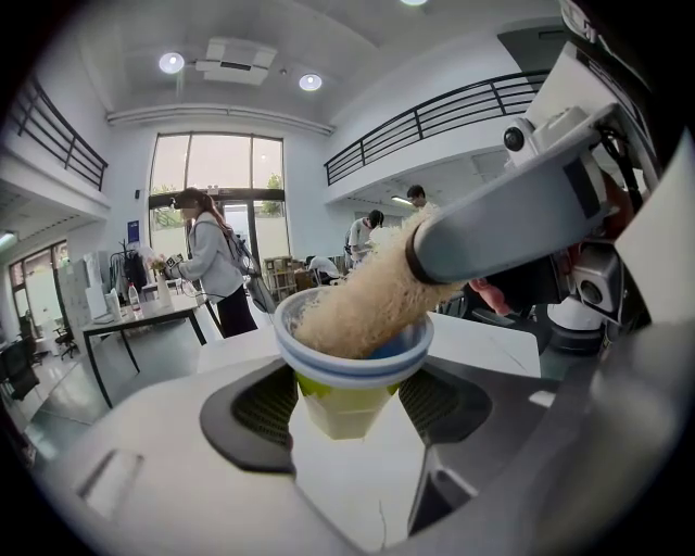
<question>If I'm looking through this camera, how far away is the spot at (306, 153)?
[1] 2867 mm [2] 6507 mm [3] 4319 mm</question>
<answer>[3]</answer>
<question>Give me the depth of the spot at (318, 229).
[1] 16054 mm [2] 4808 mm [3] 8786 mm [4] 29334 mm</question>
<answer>[2]</answer>
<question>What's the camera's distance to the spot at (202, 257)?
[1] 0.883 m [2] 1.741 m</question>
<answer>[1]</answer>
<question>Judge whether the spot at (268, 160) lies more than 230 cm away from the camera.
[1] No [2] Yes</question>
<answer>[2]</answer>
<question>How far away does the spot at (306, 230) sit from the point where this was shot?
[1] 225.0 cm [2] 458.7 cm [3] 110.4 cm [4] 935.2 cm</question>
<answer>[2]</answer>
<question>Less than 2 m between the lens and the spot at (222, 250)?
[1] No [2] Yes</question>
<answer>[2]</answer>
